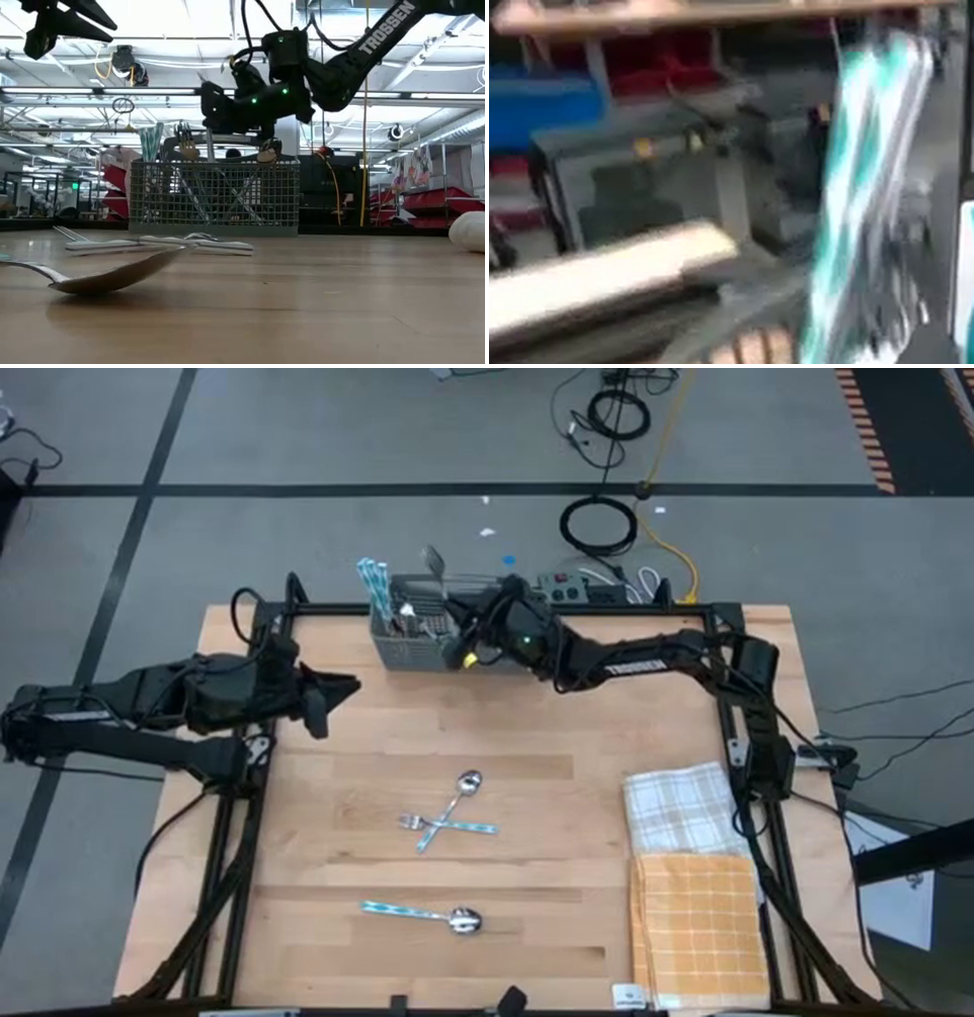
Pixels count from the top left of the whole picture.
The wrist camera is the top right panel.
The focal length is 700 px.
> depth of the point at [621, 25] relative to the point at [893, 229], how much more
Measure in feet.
8.5 ft.
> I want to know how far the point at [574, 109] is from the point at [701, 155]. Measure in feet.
2.1 ft.
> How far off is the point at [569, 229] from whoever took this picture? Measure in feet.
7.2 ft.
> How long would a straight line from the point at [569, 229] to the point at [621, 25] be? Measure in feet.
3.1 ft.
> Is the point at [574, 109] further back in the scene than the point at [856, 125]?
Yes.
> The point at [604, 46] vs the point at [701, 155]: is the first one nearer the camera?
No.
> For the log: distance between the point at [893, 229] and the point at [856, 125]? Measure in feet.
0.1 ft.
